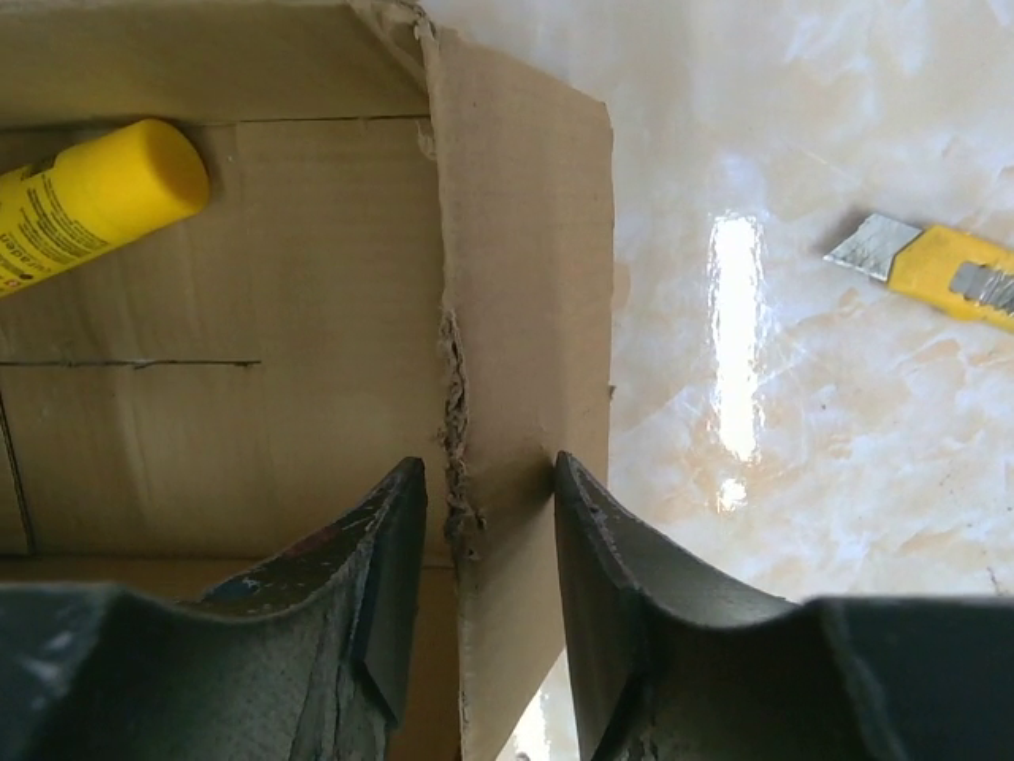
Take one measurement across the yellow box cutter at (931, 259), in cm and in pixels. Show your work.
Physical size ≈ 2.2 cm
Endpoints: (917, 298), (944, 227)
Apparent size = √((944 - 917)² + (298 - 227)²) = 76 px
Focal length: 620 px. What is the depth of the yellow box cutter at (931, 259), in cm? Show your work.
Distance = focal length × physical size / apparent size = 620 × 2.2 / 76 = 17.9 cm
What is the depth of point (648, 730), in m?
0.065
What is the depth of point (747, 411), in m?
0.214
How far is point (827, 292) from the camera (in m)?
0.202
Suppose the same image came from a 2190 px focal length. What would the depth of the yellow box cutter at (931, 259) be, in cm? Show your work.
Distance = focal length × physical size / apparent size = 2190 × 2.2 / 76 = 63.4 cm
